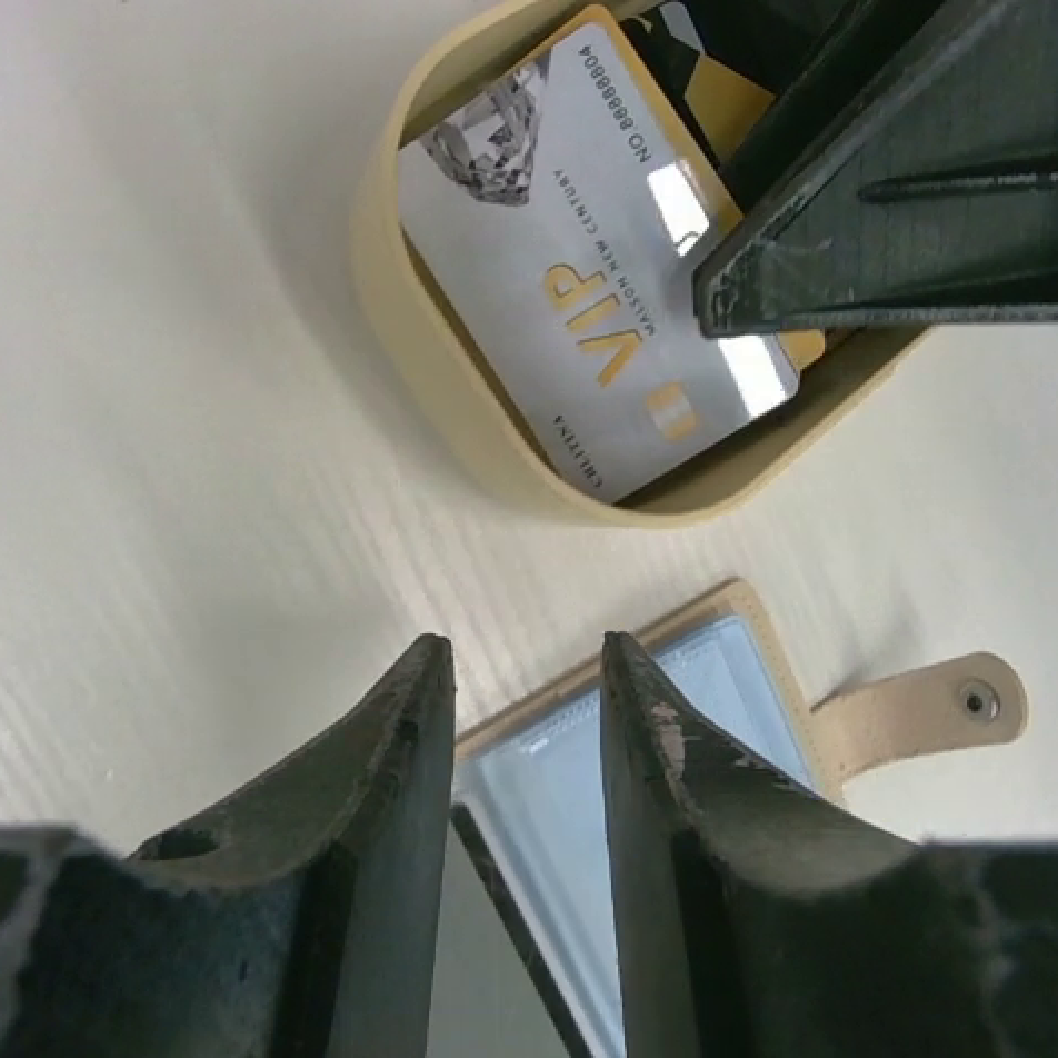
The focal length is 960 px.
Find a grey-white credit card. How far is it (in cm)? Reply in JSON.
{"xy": [565, 198], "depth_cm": 19.7}
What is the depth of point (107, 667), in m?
0.185
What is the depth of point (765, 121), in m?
0.196
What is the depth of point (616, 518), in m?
0.181
